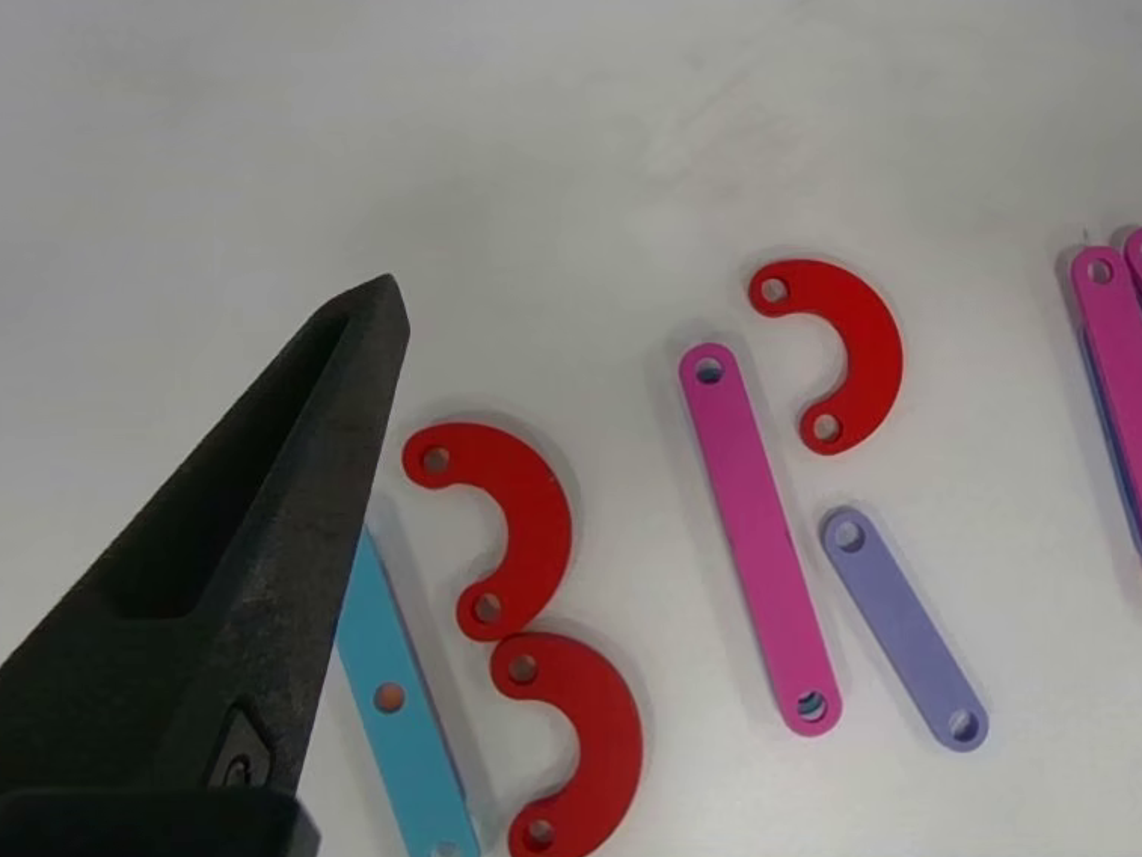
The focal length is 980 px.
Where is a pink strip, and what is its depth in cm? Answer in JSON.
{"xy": [708, 367], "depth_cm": 33.2}
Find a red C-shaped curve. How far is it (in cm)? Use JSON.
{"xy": [466, 454], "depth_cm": 31.7}
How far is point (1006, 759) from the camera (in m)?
0.322
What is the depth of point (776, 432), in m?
0.333
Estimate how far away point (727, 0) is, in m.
0.359
